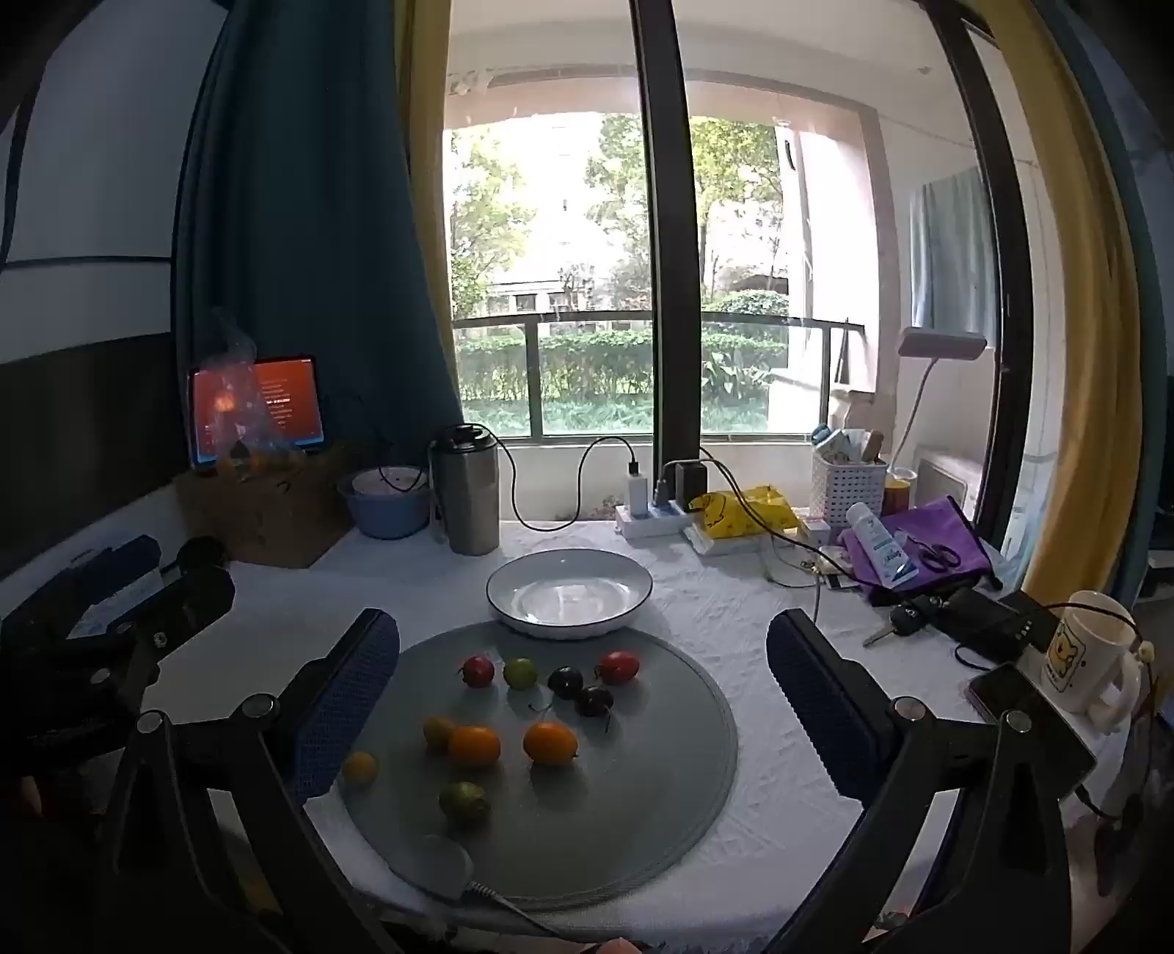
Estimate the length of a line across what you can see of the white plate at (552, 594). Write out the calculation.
Real size ≈ 17.3 cm
Edge pixels: (486, 594), (649, 594)
Apparent size = 649 - 486 = 163 px
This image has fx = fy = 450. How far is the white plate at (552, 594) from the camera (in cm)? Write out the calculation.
Distance = focal length · real size / apparent size = 450 · 17.3 / 163 = 47.8 cm
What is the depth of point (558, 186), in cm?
181.0
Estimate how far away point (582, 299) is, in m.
2.016
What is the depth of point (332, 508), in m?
0.623
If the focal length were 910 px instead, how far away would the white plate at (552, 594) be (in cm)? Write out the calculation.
Distance = focal length · real size / apparent size = 910 · 17.3 / 163 = 96.6 cm
